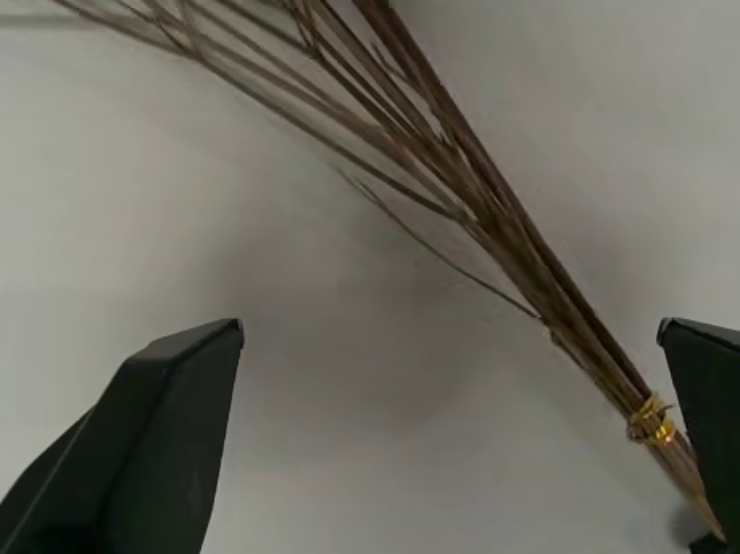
Depth comparison of pixel x=134, y=459 and pixel x=311, y=232: the farther is pixel x=311, y=232.
Between pixel x=107, y=429 and pixel x=608, y=509, the more distant from the lens is pixel x=608, y=509.
The depth of pixel x=694, y=537 is 5.5 inches.
